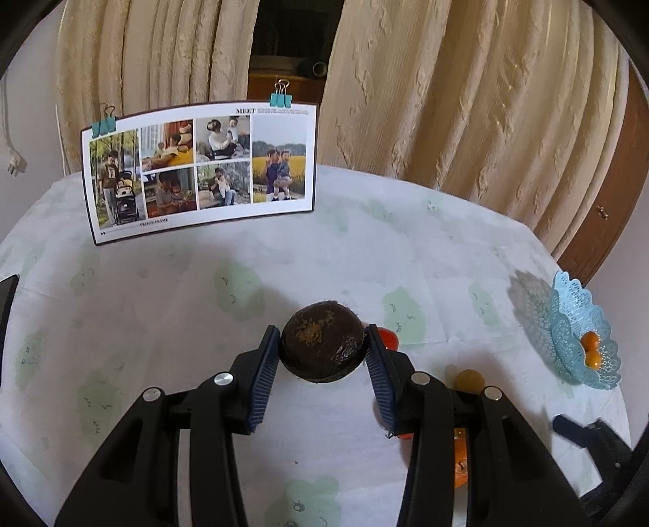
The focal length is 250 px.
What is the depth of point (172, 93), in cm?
36.5
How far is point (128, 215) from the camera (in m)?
0.222
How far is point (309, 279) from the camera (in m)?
0.242
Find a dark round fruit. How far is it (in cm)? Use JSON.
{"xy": [321, 348], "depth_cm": 10.8}
